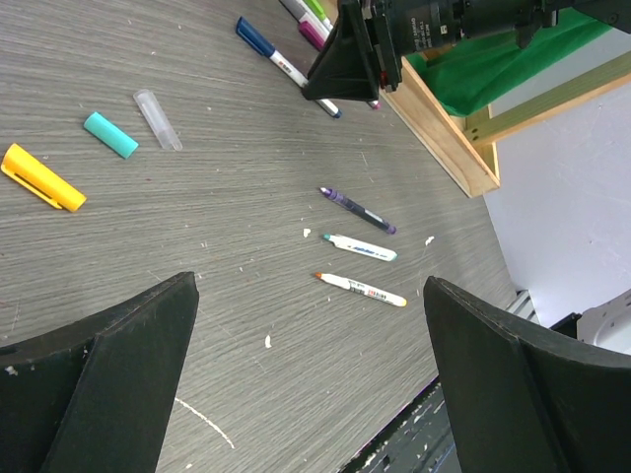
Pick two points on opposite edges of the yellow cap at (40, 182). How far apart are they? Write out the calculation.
True size: about 1.5 cm
Opposite edges: (33, 192), (50, 170)
Apparent size = sqrt((50 - 33)^2 + (192 - 170)^2) = 28 px
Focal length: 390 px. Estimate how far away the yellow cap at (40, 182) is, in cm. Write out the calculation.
Distance = focal length * true size / apparent size = 390 * 1.5 / 28 = 20.9 cm
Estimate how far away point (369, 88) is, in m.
0.370
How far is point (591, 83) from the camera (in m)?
0.580
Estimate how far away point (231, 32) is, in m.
0.350
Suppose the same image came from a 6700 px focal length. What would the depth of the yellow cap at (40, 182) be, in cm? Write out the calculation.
Distance = focal length * true size / apparent size = 6700 * 1.5 / 28 = 358.9 cm
